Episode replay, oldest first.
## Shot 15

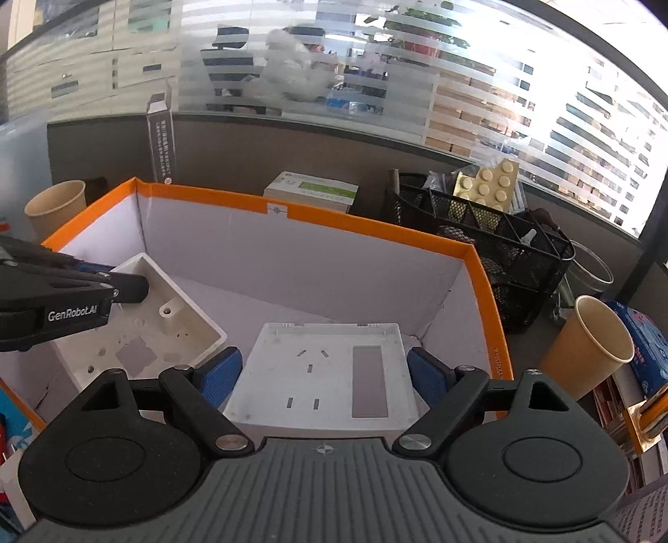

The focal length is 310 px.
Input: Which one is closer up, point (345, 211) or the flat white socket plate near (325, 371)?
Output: flat white socket plate near (325, 371)
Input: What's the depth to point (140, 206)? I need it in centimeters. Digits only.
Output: 23.7
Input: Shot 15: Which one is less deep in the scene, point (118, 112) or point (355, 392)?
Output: point (355, 392)
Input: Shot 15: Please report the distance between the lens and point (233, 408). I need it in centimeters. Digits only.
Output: 11.7
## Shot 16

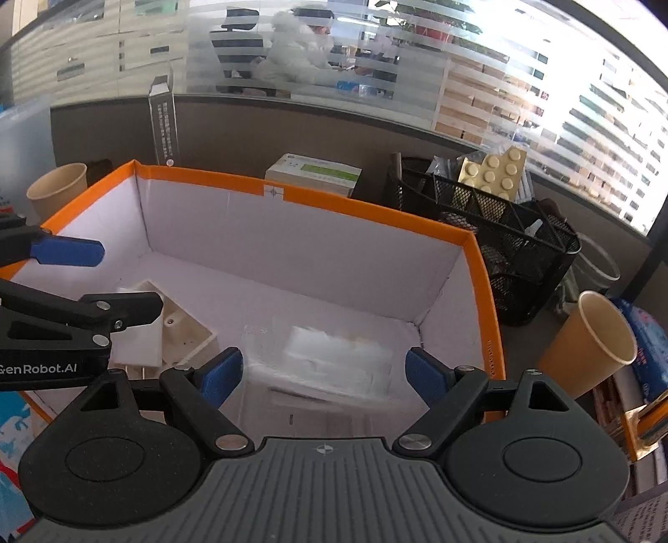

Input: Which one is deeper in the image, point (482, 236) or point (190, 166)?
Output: point (190, 166)
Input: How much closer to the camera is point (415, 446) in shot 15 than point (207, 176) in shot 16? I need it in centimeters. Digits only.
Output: 15.9
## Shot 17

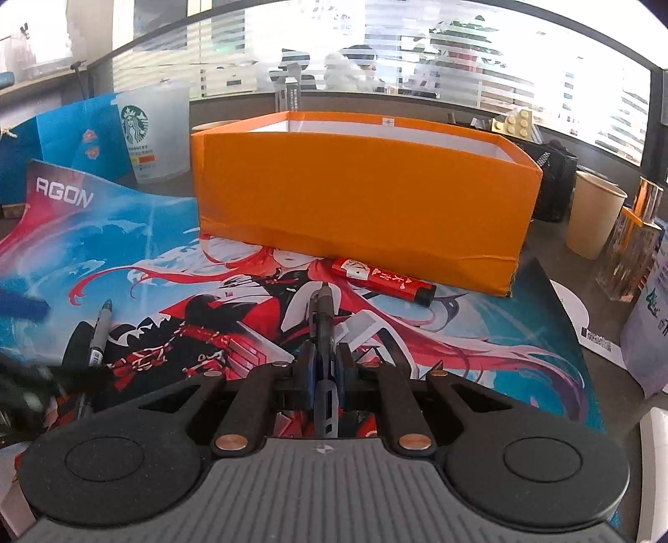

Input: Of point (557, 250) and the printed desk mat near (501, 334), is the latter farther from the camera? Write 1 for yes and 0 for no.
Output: 0
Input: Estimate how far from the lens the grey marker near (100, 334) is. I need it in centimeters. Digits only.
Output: 16.8
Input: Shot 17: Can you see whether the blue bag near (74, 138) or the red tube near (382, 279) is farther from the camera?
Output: blue bag
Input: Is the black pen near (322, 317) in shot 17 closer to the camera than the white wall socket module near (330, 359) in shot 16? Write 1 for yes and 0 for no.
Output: 1
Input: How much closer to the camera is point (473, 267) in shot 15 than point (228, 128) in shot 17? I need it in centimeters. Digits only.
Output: 9.3
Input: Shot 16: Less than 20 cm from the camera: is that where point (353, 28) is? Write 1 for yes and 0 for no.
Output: 0
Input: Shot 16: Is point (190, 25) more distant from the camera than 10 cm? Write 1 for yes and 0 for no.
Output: 1
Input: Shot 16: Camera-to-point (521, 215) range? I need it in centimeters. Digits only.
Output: 26.8
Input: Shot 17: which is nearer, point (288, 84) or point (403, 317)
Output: point (403, 317)
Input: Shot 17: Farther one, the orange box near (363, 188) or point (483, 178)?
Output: orange box near (363, 188)
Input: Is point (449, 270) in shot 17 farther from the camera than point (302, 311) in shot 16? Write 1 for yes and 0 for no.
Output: 0
